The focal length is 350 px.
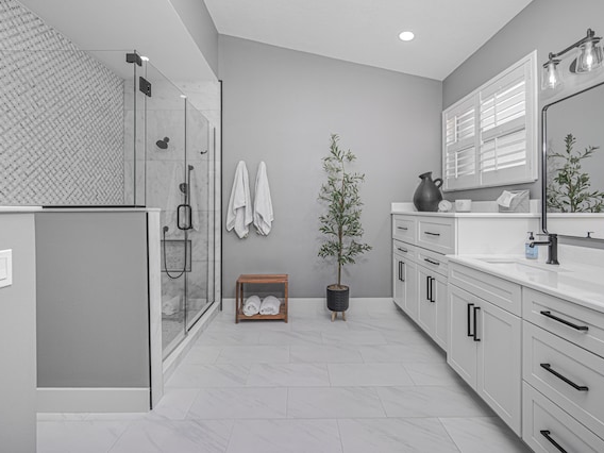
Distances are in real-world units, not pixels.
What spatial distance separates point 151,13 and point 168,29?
240 millimetres

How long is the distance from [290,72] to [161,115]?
1.88 m

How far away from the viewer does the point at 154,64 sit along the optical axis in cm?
331

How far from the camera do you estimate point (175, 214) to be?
2632 mm

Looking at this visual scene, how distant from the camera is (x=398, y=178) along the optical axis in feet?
12.7

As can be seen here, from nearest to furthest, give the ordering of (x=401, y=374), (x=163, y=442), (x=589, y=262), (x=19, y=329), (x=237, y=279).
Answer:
1. (x=19, y=329)
2. (x=163, y=442)
3. (x=589, y=262)
4. (x=401, y=374)
5. (x=237, y=279)

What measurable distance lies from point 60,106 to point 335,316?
283 cm

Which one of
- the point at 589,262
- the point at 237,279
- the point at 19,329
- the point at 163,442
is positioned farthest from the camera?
the point at 237,279

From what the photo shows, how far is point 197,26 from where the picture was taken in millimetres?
2944

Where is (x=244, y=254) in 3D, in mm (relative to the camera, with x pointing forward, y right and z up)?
(3806, -626, -304)

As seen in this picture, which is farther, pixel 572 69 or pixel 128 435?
pixel 572 69

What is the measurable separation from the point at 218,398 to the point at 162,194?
52.6 inches

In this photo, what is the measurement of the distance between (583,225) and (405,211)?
1.86 m

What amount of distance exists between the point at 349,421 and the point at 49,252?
182 cm

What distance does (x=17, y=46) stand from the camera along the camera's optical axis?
2277 millimetres

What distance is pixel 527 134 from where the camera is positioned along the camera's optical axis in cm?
254

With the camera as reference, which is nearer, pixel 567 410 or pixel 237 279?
pixel 567 410

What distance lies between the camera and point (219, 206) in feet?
12.4

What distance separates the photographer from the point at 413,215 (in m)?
3.25

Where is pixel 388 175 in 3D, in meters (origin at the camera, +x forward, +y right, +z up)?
(3.86, 0.94, 0.55)

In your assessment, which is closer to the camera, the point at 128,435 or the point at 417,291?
the point at 128,435

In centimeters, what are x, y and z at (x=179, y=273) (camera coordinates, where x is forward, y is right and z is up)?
(266, -93, -36)

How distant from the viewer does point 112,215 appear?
1.88 m
